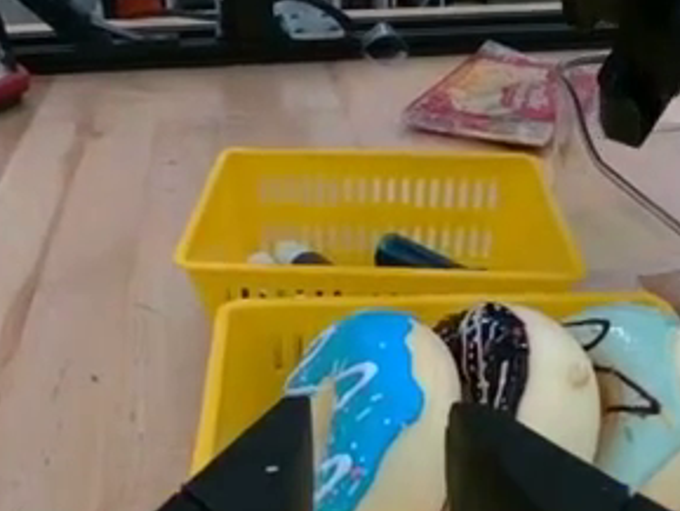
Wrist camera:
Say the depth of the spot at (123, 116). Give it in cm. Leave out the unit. 57.0
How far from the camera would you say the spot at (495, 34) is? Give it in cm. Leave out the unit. 71.2
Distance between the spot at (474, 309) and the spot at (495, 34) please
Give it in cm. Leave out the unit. 53.4
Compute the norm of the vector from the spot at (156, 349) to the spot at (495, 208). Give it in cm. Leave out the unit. 17.0
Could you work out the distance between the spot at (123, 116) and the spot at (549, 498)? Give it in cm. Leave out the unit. 54.2
